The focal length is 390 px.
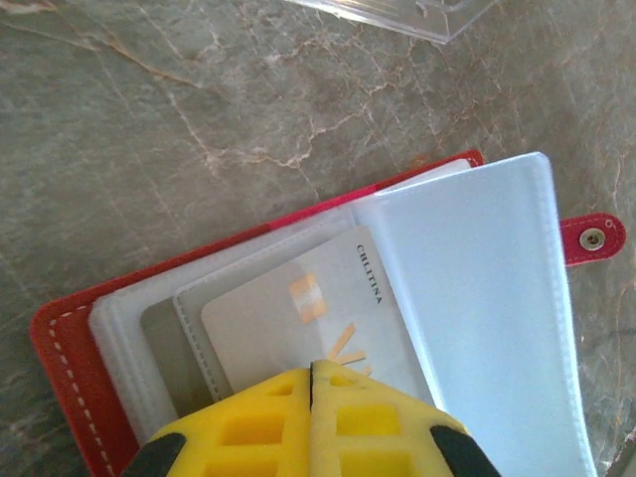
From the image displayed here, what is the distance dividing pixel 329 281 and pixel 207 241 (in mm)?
33

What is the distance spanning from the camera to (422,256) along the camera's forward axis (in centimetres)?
11.2

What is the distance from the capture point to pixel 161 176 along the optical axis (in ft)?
0.313

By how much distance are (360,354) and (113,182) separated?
0.244 ft

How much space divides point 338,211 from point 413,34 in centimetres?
9.7

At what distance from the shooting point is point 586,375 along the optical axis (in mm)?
216

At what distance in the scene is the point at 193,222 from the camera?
3.88 inches

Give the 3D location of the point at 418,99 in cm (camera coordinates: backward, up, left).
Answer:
(-15.6, 5.6, -4.2)

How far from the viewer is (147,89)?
0.095 meters

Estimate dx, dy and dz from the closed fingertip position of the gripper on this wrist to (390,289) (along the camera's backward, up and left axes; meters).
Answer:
(-0.018, 0.020, -0.021)

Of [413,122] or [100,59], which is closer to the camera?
[100,59]

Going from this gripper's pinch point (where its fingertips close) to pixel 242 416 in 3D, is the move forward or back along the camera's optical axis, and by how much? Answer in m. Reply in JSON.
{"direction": "back", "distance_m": 0.023}

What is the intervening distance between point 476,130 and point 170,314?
15.6 centimetres

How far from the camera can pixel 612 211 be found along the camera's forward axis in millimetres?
265

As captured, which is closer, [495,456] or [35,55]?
[35,55]

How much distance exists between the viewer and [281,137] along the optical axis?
4.58 inches

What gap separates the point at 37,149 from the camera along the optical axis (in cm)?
8.1

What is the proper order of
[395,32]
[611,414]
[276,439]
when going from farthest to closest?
1. [611,414]
2. [395,32]
3. [276,439]

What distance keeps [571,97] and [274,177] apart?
23.0 centimetres

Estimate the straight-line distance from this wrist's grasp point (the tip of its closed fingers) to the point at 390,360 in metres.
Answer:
0.026

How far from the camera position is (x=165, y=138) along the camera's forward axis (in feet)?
0.318

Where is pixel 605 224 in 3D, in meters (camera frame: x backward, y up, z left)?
(-0.167, 0.007, -0.126)

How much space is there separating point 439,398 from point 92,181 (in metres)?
0.115

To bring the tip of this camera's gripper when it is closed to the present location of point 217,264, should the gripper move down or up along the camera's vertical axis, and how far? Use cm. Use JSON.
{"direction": "up", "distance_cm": 2.9}

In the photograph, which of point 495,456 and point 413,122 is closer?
point 495,456

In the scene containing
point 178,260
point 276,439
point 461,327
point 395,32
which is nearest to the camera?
point 276,439

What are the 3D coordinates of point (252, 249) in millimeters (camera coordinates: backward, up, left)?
(-93, -2, 14)
